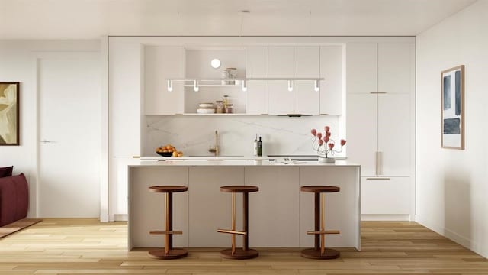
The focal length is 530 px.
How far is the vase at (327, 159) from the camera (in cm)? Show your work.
Opposite edges: (318, 160), (335, 160)
Real span ≈ 18.7 cm
Span in pixels = 335 - 318 = 17 px
Depth = focal length × real span / span in pixels = 530 × 18.7 / 17 = 583.0 cm
